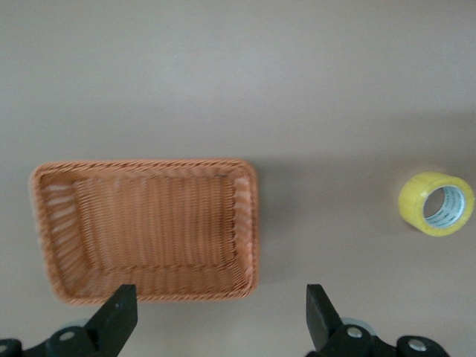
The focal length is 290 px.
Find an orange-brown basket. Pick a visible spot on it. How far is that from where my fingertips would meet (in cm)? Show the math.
Where the fingertips would meet: at (222, 290), depth: about 16.4 cm
Orange-brown basket: at (149, 223), depth: about 51.5 cm
Forward = object depth - fingertip depth = 51.5 - 16.4 = 35.1 cm
Right of the fingertips: about -15.3 cm
Down from the fingertips: about 1.2 cm
Straight-line distance = sqrt(forward^2 + right^2 + down^2) = sqrt(35.1^2 + (-15.3)^2 + 1.2^2) = 38.3 cm
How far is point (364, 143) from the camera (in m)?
0.508
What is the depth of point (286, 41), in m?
0.463
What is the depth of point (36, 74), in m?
0.452
